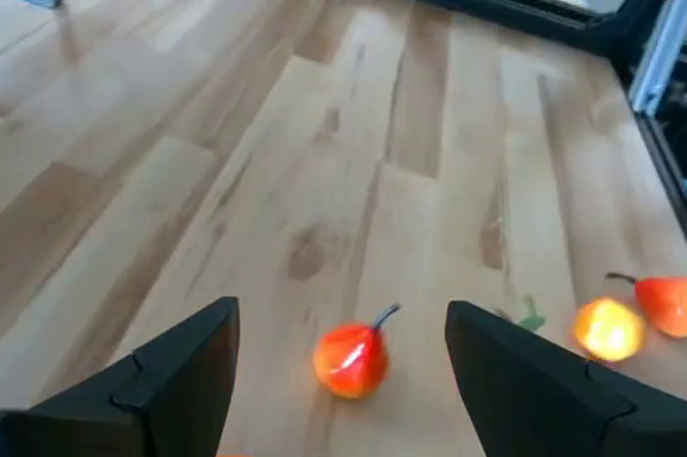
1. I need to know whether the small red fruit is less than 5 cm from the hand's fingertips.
No.
